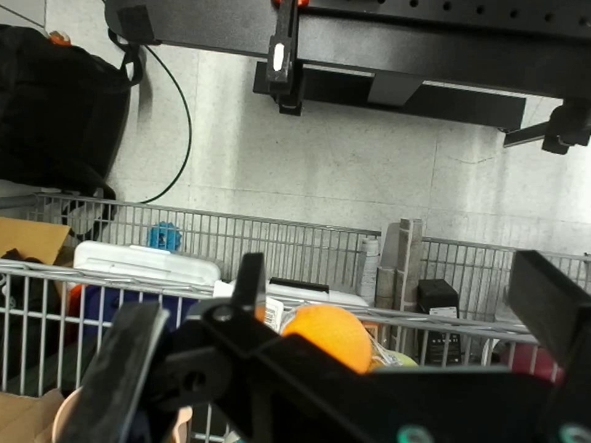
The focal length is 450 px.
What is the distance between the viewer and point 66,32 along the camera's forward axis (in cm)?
116.1

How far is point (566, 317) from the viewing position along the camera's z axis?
12.6cm

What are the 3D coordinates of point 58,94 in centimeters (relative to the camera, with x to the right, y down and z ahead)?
(-45.7, -24.5, 88.5)

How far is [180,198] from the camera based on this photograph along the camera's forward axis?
119.8 centimetres

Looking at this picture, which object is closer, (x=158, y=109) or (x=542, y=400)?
(x=542, y=400)

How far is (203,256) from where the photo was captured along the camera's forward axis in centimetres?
115.5

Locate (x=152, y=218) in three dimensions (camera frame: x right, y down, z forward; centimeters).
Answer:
(-36.6, -0.9, 117.2)

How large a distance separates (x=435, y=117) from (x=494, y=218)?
28.9 cm

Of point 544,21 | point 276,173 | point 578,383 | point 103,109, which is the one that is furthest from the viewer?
point 276,173

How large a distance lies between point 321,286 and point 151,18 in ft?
1.991

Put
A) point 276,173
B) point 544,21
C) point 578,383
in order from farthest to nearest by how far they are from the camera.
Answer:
point 276,173 → point 544,21 → point 578,383

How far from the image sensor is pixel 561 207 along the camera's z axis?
3.523 ft

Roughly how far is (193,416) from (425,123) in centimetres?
86.1

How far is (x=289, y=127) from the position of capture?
44.88 inches

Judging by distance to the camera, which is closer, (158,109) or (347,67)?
(347,67)

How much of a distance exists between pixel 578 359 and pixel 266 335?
6.5 centimetres

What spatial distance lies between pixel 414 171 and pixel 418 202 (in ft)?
0.252

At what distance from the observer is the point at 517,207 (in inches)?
42.66

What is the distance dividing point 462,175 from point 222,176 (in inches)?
23.72

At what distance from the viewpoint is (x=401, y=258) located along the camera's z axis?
936 millimetres

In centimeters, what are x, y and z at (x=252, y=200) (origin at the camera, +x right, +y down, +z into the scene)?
(-11.0, -5.4, 117.3)

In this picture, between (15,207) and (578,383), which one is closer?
(578,383)

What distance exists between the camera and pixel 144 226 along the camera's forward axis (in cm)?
116.9
